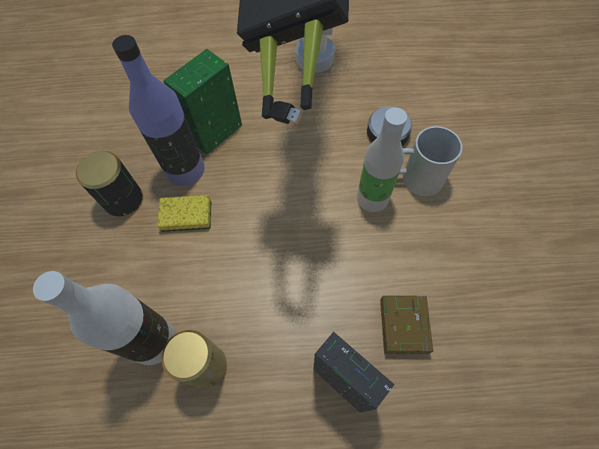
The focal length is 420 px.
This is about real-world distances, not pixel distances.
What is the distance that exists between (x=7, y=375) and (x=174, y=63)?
0.683m

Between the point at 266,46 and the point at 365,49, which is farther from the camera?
the point at 365,49

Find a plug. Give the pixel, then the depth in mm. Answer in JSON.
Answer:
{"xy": [284, 112], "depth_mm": 402}

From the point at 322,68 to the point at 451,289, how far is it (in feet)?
1.743

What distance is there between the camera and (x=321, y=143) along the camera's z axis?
84.0cm

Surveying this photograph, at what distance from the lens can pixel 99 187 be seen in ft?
2.236

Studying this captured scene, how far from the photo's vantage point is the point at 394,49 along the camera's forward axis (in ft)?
3.100

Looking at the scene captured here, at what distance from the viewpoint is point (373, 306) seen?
0.697 metres

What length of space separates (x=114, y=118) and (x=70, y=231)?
260mm

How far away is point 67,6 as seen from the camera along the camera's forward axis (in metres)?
1.029

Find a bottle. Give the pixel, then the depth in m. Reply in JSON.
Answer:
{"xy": [107, 317], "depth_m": 0.480}

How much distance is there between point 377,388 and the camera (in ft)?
1.591

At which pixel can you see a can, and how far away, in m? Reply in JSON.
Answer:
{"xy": [109, 183], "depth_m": 0.685}

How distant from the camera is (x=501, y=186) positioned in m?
0.789

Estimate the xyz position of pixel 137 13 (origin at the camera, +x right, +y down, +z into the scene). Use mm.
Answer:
(-390, -508, 1012)

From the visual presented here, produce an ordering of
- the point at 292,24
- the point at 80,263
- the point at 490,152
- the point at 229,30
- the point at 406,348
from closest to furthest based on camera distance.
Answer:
the point at 292,24 → the point at 406,348 → the point at 80,263 → the point at 490,152 → the point at 229,30

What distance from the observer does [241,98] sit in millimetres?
893

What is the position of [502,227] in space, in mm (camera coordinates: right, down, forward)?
(363, 5, 754)

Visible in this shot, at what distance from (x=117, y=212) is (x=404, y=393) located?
1.885 feet

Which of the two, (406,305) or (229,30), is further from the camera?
(229,30)
